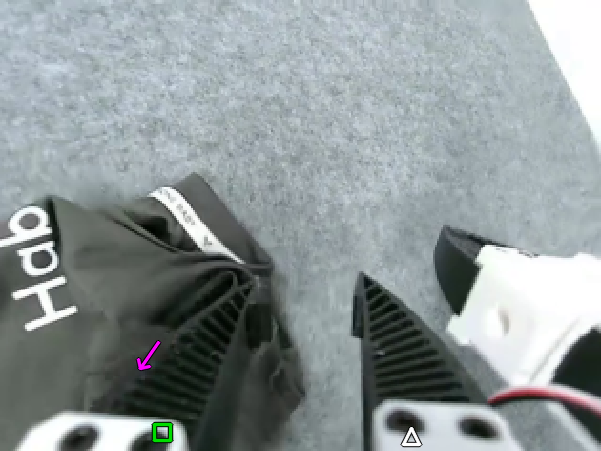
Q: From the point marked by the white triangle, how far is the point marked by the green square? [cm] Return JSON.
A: {"answer_cm": 4.1}
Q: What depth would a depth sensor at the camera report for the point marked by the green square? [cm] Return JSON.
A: {"answer_cm": 7.1}
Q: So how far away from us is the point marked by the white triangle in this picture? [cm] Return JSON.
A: {"answer_cm": 7.1}
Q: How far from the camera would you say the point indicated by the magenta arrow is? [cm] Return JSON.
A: {"answer_cm": 8.8}
